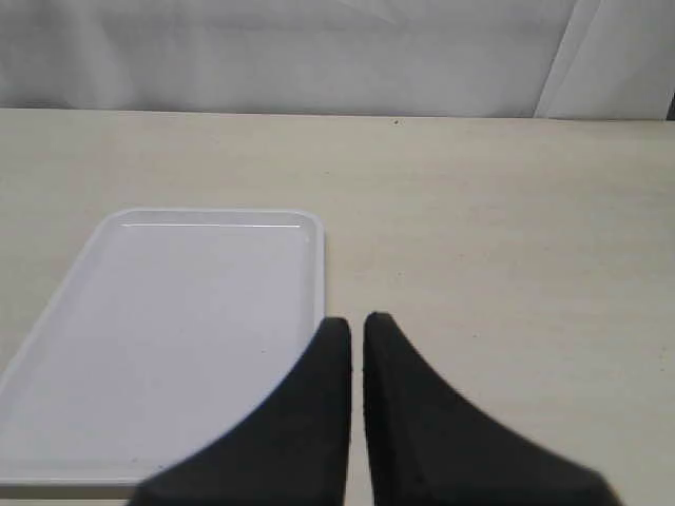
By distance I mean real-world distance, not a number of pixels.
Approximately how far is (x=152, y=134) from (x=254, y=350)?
313mm

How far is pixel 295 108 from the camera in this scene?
58.3 centimetres

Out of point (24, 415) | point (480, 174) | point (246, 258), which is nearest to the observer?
point (24, 415)

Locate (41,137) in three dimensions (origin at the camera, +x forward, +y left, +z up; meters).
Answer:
(0.506, 0.284, 0.091)

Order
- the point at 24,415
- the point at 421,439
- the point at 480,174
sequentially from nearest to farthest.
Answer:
the point at 421,439, the point at 24,415, the point at 480,174

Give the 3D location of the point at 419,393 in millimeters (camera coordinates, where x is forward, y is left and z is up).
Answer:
(80, -13, -25)

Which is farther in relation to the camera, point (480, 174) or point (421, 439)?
point (480, 174)

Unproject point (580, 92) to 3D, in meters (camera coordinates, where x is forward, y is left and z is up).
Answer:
(0.578, -0.269, 0.154)

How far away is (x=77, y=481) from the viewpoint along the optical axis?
23.0 centimetres

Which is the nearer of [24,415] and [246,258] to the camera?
[24,415]

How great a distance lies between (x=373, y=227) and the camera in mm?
406

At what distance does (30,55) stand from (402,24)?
385 mm

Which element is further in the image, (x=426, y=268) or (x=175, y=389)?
(x=426, y=268)

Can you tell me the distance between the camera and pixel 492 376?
0.291m

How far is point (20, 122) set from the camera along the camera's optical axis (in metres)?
0.531

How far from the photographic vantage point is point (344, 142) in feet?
1.736

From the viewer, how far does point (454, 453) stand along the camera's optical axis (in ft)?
0.200

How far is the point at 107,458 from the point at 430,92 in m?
0.471

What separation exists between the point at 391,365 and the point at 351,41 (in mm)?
501

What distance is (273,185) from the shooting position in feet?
1.486

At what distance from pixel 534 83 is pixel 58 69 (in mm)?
509

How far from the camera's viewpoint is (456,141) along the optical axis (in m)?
0.544

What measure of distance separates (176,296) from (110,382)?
69mm
